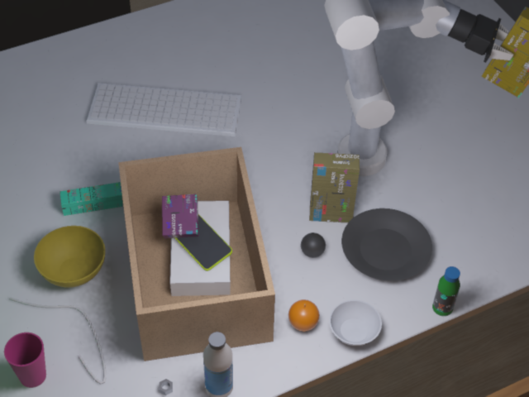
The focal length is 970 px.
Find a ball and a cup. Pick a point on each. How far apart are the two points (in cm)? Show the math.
Ball: at (312, 245), depth ≈ 203.7 cm
Cup: at (25, 354), depth ≈ 186.9 cm
Offset across the image ≈ 60.0 cm
Depth offset = 203.7 - 186.9 = 16.8 cm
Straight-line distance = sqrt(offset across the image^2 + depth offset^2) = sqrt(60.0^2 + 16.8^2) = 62.3 cm
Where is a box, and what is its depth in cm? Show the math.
Location: (92, 198)
Edge pixels: (90, 187), (93, 210)
Size in pixels = sqrt((93 - 90)^2 + (210 - 187)^2) = 23 px
Real size ≈ 5.1 cm
Distance from the camera = focal length * real size / size in pixels = 970 * 5.1 / 23 = 215.1 cm
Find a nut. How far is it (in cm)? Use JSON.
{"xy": [165, 383], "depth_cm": 187.2}
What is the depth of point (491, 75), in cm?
213.1
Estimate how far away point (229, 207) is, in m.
2.158
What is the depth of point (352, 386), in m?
2.678
